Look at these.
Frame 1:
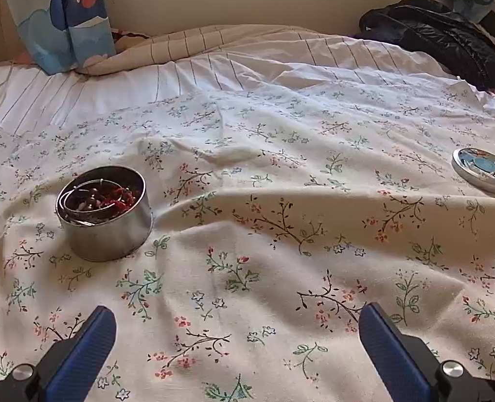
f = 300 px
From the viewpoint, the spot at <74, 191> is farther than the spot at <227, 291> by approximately 6.5 centimeters.
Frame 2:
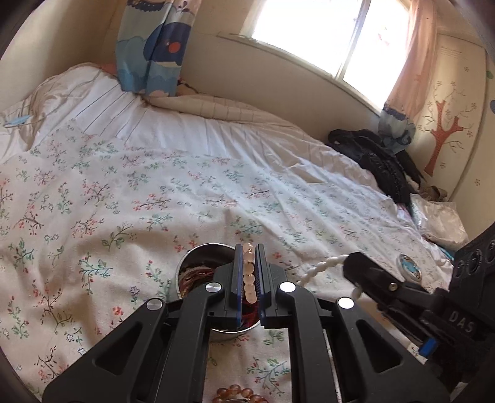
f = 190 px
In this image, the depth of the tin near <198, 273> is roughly 19.2 centimeters.
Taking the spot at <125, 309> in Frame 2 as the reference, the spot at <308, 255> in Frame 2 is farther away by 13.4 centimeters.
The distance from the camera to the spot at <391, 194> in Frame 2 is 72.1 centimeters.
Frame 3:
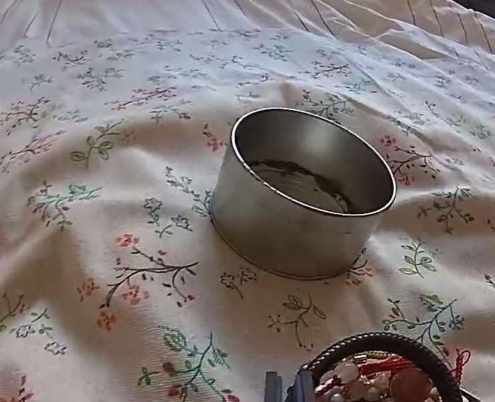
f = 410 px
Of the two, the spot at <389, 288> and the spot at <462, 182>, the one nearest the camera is the spot at <389, 288>.
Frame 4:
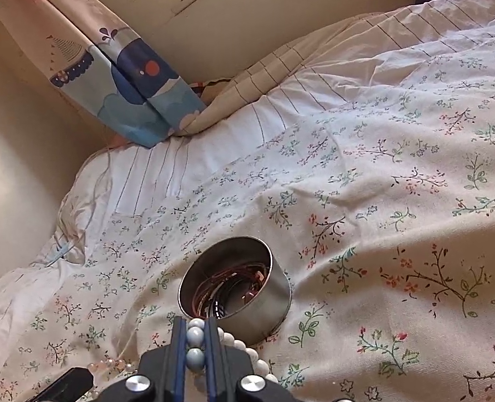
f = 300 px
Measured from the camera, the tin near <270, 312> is 24.0 centimeters away.
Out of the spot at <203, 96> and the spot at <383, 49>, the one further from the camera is the spot at <203, 96>.
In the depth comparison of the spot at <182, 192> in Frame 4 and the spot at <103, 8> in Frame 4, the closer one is the spot at <182, 192> in Frame 4.
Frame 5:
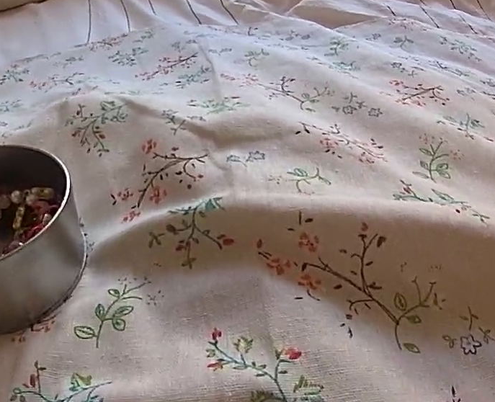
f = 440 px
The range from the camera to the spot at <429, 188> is 23.0 centimeters.
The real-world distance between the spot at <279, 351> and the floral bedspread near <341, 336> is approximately 2.6 centimeters.
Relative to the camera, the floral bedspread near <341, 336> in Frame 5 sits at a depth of 16.7 centimeters.
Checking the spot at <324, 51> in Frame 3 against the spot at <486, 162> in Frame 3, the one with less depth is the spot at <486, 162> in Frame 3.
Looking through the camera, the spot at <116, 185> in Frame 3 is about 23.8 centimeters away.
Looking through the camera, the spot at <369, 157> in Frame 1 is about 32.9 centimeters away.
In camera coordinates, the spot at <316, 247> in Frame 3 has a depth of 20.8 centimeters.
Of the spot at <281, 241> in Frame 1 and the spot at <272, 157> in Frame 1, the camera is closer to the spot at <281, 241> in Frame 1.
